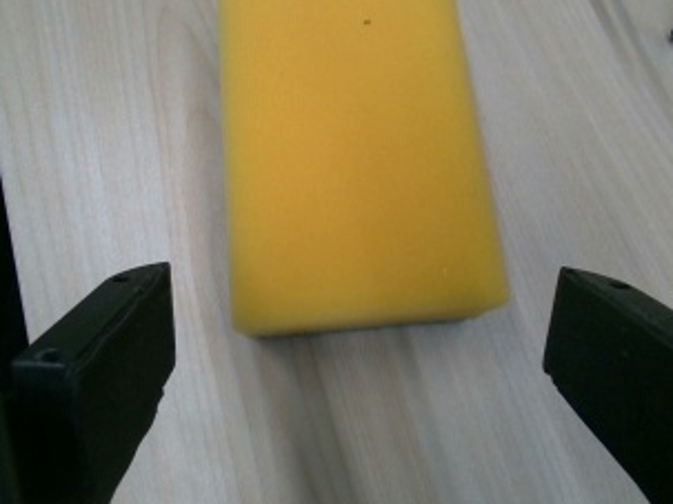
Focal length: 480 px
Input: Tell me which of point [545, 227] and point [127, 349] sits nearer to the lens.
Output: point [127, 349]
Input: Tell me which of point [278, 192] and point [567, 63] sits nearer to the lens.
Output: point [278, 192]
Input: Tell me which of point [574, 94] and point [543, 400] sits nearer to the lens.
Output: point [543, 400]
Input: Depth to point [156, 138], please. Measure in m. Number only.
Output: 0.163
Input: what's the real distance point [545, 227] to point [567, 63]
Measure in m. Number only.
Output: 0.063
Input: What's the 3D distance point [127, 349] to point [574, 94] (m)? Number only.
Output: 0.168
